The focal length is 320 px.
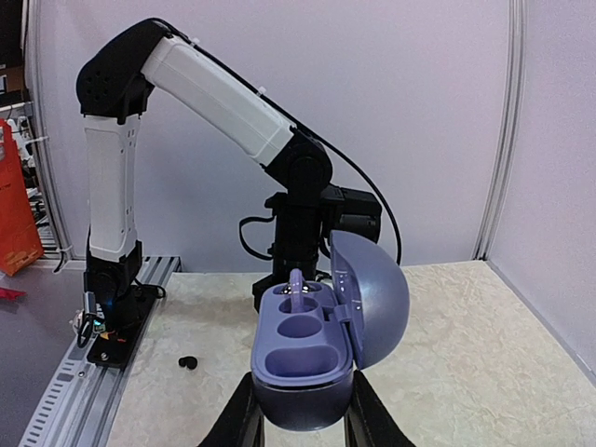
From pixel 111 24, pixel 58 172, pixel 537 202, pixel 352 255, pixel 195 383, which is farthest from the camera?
pixel 58 172

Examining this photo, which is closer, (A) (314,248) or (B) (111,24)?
(A) (314,248)

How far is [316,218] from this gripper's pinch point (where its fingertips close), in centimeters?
29.1

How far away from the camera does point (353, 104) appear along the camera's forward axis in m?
0.564

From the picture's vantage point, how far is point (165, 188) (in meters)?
0.606

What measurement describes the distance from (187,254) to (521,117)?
2.623 ft

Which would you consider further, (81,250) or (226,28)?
(81,250)

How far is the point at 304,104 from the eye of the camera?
1.831 feet

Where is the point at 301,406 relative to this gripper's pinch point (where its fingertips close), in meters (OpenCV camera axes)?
(-0.001, -0.009, -0.026)

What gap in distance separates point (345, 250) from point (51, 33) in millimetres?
735

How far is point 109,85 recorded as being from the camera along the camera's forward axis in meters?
0.273

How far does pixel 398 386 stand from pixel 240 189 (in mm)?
452

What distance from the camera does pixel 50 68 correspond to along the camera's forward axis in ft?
1.522

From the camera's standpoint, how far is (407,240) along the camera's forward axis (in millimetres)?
698

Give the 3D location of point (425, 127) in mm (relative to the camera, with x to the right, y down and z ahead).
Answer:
(254, -192, 589)

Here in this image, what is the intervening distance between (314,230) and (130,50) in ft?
0.960

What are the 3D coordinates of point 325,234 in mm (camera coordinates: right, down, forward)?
(32, 15, 387)

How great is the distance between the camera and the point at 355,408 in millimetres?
73

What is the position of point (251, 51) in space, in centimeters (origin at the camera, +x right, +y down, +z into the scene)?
(-8.5, -30.4, 50.8)

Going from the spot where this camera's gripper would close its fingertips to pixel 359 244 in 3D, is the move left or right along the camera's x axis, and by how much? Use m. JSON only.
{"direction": "right", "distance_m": 0.019}

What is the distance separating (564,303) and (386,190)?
434 millimetres

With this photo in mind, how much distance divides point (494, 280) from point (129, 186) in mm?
698

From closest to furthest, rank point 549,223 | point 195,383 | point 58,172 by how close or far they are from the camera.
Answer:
1. point 195,383
2. point 549,223
3. point 58,172

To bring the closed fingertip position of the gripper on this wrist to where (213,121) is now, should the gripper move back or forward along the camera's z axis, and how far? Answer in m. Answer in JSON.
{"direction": "forward", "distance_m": 0.222}

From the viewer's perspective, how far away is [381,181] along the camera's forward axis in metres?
0.632

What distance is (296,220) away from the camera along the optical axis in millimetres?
371

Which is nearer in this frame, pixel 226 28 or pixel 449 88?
pixel 226 28
